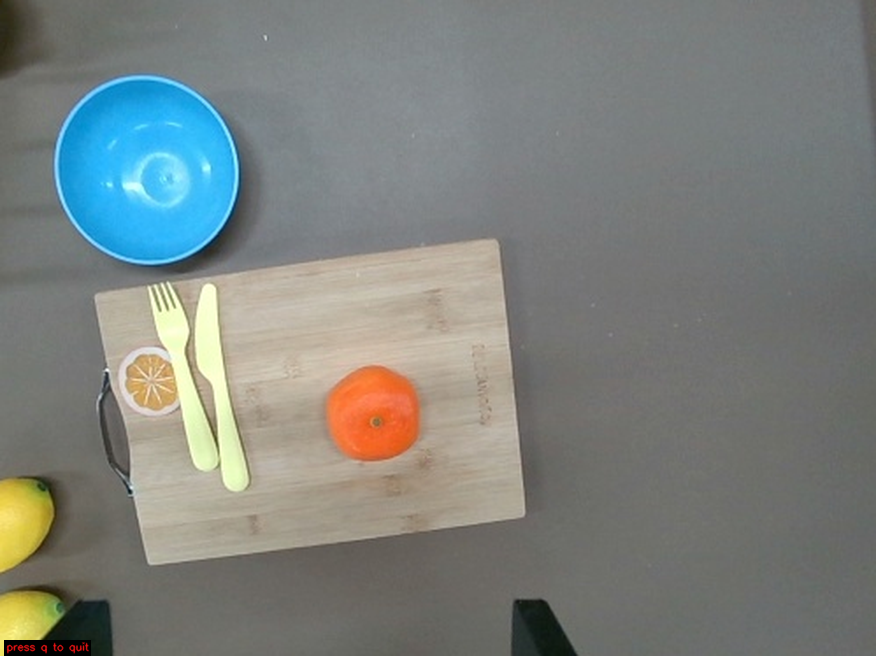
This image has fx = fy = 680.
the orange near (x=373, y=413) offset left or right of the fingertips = Right by 2.2 cm.
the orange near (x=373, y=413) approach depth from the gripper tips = 33.9 cm.
